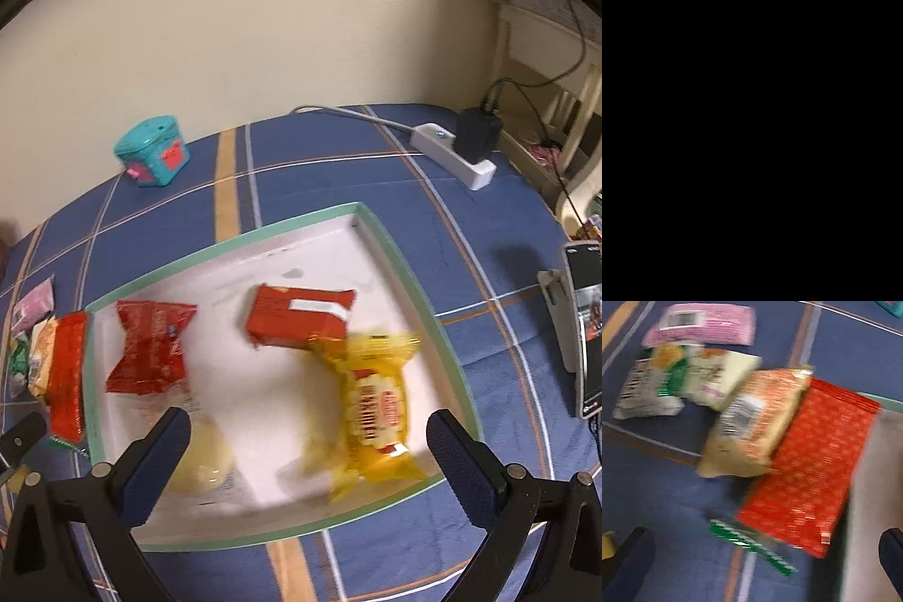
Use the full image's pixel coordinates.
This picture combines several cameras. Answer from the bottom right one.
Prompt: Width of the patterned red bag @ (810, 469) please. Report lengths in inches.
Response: 2.2 inches

